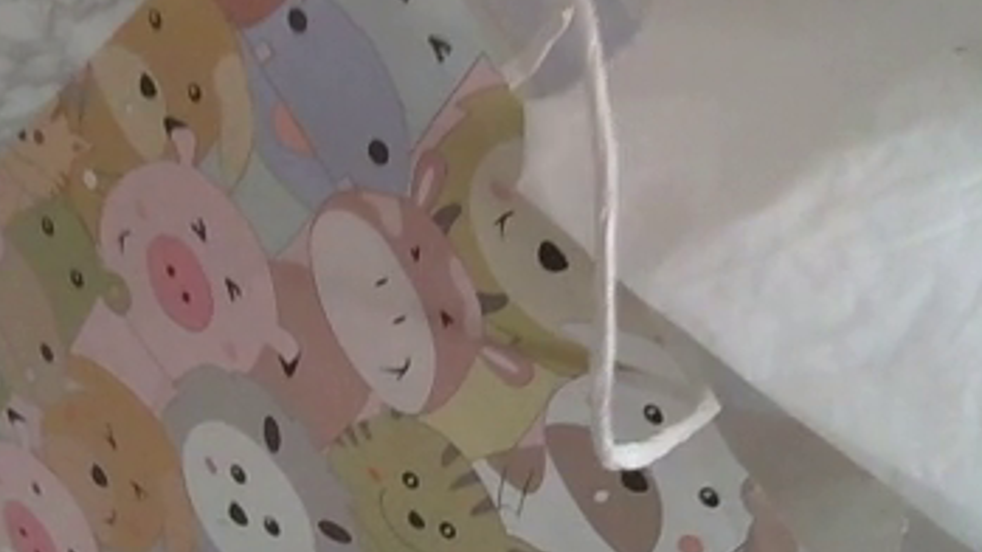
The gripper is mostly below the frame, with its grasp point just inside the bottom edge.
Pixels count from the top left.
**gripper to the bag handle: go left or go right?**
right

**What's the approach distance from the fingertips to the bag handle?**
9.0 centimetres

